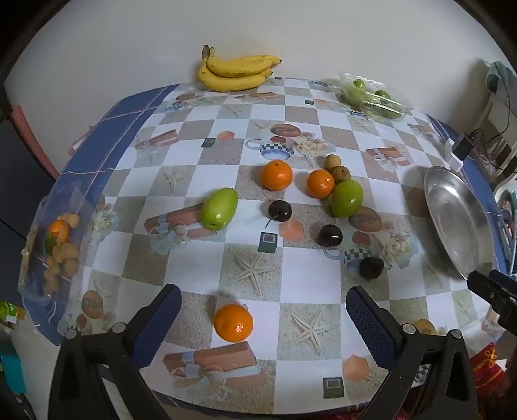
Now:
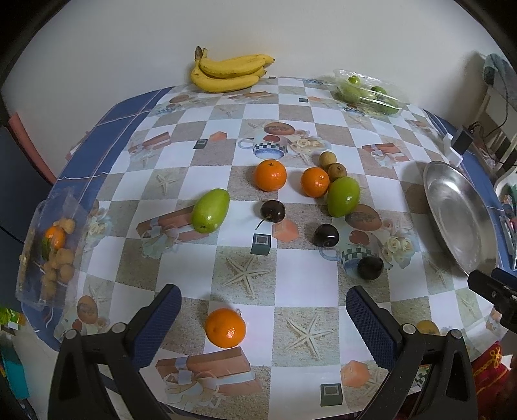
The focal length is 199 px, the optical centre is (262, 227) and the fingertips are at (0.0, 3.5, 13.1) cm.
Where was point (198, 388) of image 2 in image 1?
[205, 382]
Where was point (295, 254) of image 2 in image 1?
[300, 252]
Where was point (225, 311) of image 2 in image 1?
[233, 306]
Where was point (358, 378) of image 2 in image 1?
[358, 372]
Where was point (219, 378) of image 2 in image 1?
[226, 372]
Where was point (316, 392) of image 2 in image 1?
[319, 385]
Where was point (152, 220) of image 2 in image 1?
[160, 216]
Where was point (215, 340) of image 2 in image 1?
[223, 334]
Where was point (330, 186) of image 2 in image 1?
[334, 189]
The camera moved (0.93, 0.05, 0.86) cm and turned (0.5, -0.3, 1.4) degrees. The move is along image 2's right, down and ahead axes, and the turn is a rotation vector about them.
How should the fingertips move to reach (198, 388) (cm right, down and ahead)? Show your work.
In image 1: (205, 382)
Lens distortion: too large to triangulate
Depth ≈ 14.0 cm
Right of the camera ≈ -6.2 cm
Down from the camera ≈ 15.8 cm
From the fingertips = (right, down, depth) − fingertips = (-6.2, 15.8, 14.0) − (0.0, 3.5, 13.1) = (-6.2, 12.3, 0.9) cm
Between the fingers? no
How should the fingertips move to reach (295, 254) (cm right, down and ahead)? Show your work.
In image 1: (300, 252)
Lens distortion: small
Corrected for the turn = (300, 252) rotated by (-0.5, 0.3, -1.4) degrees = (302, 253)
Shift in x = 302 − 295 = 7 px, too small to triangulate
Depth ≈ 21.2 cm
Right of the camera ≈ 3.7 cm
Down from the camera ≈ 2.9 cm
From the fingertips = (right, down, depth) − fingertips = (3.7, 2.9, 21.2) − (0.0, 3.5, 13.1) = (3.7, -0.6, 8.1) cm
Between the fingers? no
